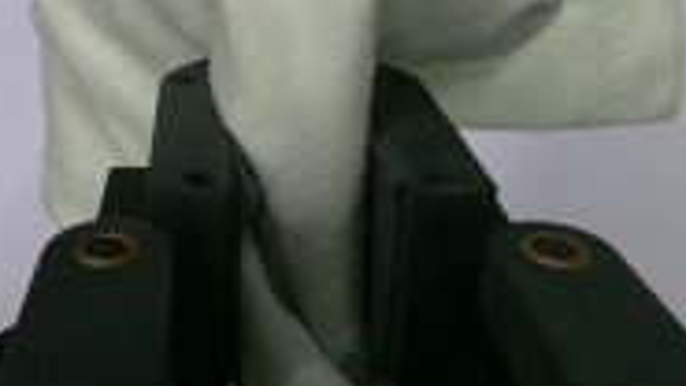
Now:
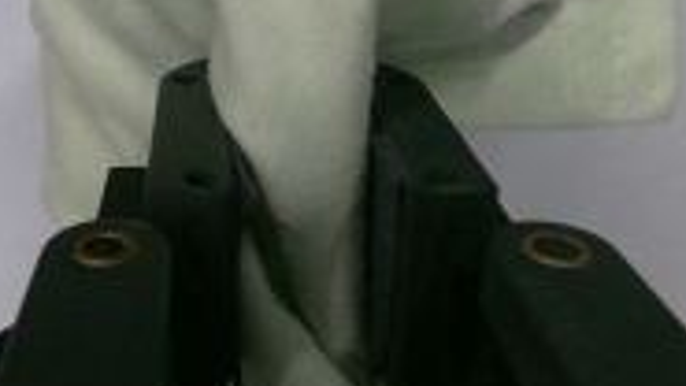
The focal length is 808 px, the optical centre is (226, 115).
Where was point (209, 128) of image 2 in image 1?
on the gripper
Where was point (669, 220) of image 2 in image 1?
out of view
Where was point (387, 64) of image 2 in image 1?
on the gripper
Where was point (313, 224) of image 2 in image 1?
moved
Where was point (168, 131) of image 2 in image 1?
on the gripper
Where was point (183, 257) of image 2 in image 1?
on the gripper
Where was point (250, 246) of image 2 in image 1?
on the gripper
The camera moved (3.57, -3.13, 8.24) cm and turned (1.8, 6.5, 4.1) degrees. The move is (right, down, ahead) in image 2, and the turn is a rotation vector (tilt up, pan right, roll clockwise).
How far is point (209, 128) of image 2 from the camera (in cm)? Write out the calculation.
Match in image 1: it moves with the camera, so can't triangulate
Depth ≈ 9.2 cm
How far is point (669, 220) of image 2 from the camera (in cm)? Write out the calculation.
Match in image 1: out of view, so can't triangulate
Depth ≈ 16.5 cm
